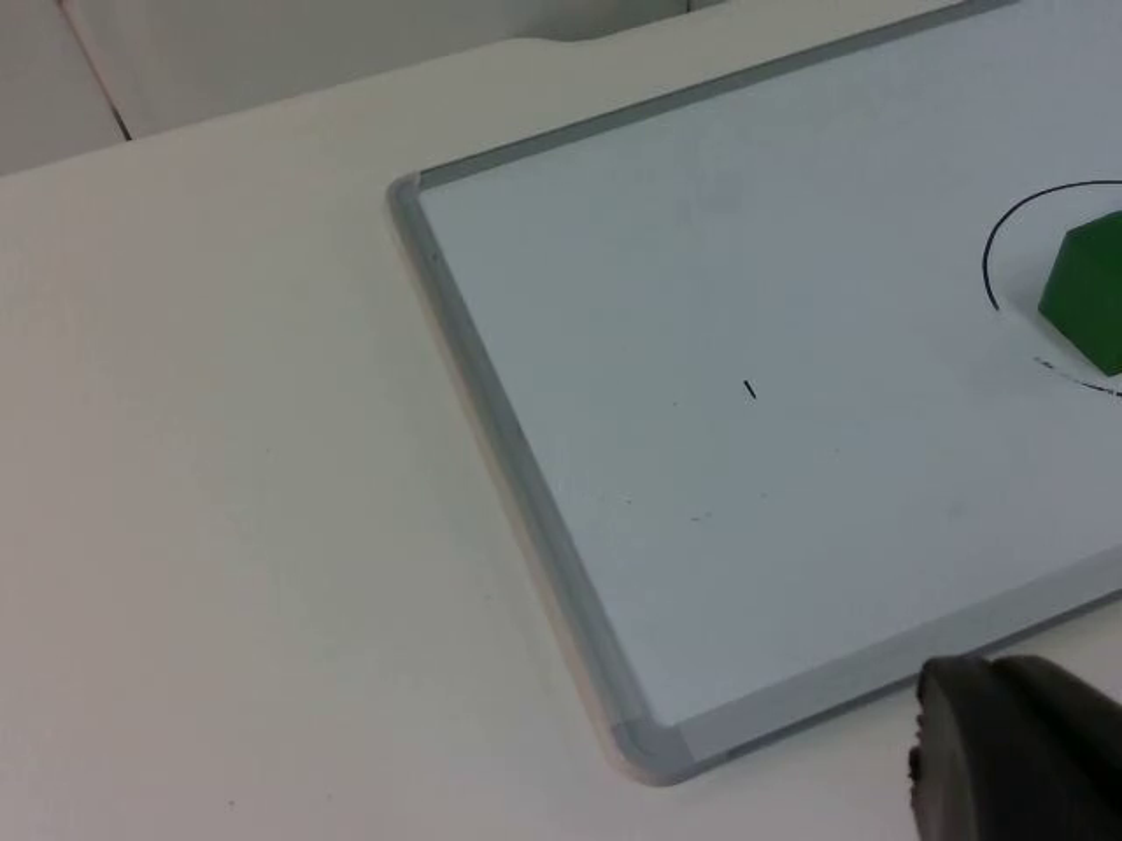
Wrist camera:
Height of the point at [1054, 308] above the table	1.5 centimeters
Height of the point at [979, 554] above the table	0.0 centimeters
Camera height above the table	38.3 centimeters
